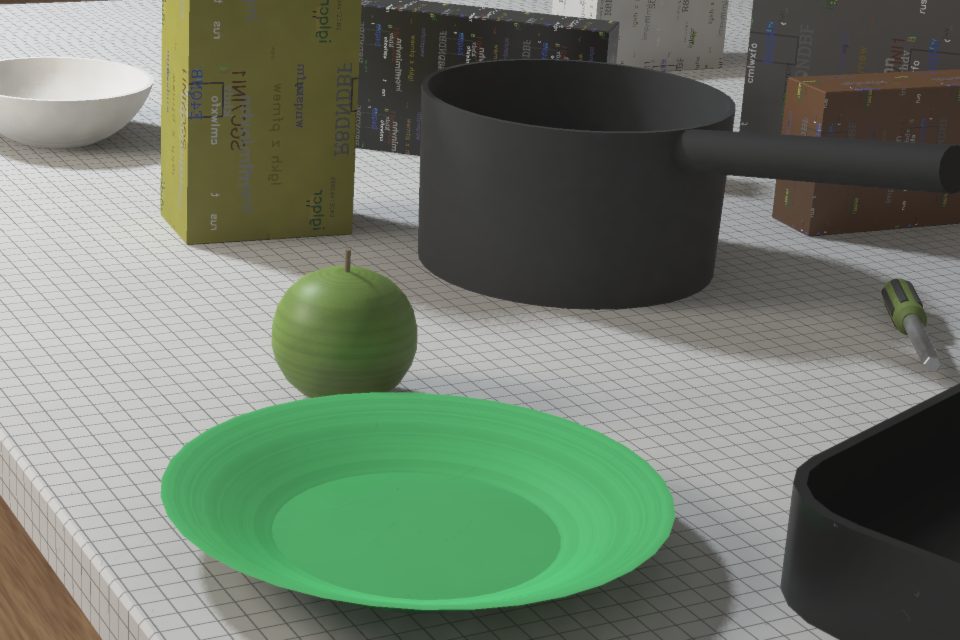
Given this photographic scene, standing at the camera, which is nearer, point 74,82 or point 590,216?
point 590,216

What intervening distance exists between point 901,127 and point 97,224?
473mm

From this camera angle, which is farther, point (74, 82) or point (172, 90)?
point (74, 82)

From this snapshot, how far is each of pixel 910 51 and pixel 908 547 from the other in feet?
2.172

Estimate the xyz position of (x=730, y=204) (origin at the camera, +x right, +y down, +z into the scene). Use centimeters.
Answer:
(15.6, -7.2, 123.4)

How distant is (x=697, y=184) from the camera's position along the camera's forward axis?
1.033 m

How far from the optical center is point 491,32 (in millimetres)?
1259

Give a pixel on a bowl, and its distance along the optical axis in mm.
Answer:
[68,84], 1328 mm

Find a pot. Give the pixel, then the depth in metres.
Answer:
(606, 186), 1.006 metres

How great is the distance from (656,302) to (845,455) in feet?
0.949

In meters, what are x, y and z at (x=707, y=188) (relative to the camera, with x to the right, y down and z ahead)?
(0.119, -0.069, 1.043)

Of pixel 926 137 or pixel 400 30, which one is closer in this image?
pixel 926 137

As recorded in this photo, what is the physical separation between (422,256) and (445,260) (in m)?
0.030

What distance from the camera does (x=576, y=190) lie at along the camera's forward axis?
3.300 feet

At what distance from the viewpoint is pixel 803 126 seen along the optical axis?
46.11 inches

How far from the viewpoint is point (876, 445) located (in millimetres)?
782

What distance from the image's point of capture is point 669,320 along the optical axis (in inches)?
40.21

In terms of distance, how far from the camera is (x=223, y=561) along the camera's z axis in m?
0.688

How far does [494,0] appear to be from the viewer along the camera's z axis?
1.833m
